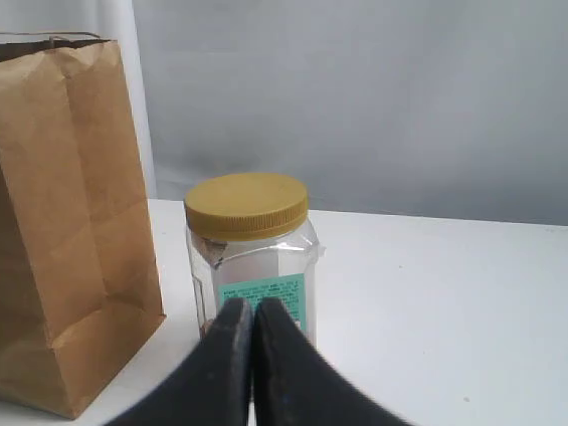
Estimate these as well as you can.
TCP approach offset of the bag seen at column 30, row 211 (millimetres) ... 216
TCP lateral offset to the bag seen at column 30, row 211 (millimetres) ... left 142
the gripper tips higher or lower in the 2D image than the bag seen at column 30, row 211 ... lower
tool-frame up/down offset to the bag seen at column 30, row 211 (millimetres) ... down 36
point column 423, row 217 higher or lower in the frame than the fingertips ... higher
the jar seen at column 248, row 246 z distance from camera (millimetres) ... 343
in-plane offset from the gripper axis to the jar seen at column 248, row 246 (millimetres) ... right 3 / down 63
